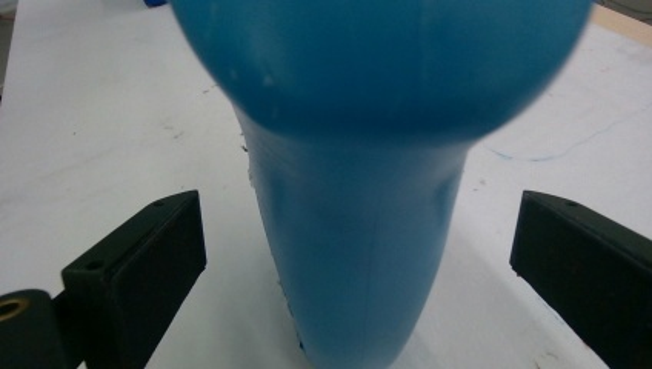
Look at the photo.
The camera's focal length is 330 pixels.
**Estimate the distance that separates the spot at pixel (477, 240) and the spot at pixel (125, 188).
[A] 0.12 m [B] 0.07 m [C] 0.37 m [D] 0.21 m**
D

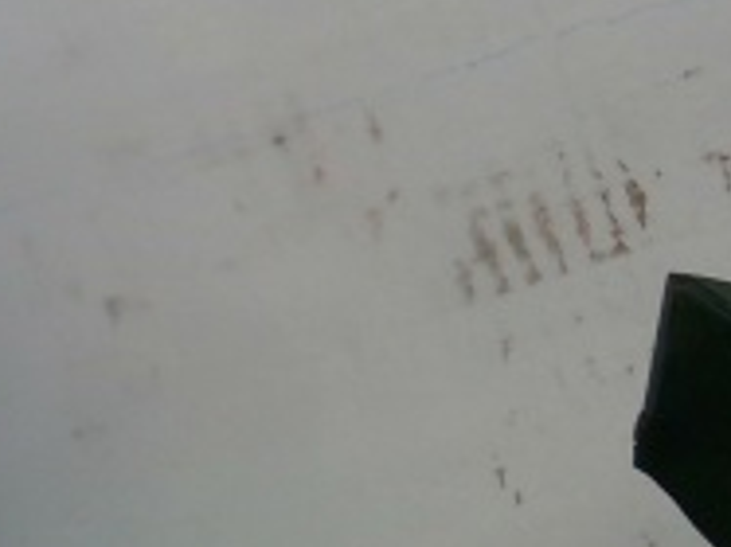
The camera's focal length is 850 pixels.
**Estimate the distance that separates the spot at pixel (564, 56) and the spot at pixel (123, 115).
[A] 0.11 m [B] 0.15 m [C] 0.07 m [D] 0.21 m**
B

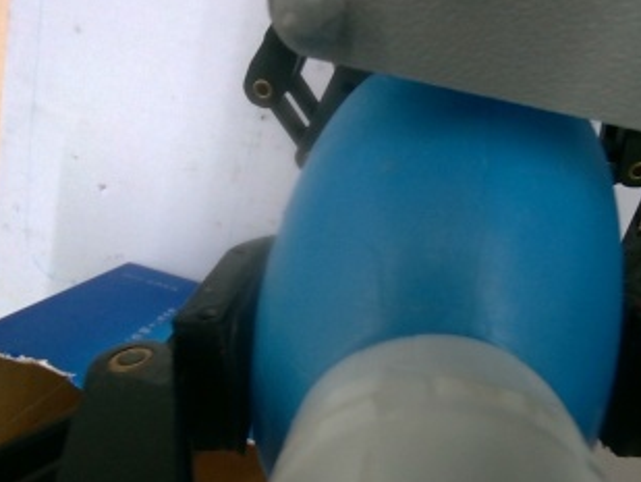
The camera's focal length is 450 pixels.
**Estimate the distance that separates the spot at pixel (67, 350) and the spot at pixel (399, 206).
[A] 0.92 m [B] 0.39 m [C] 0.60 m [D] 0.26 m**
D

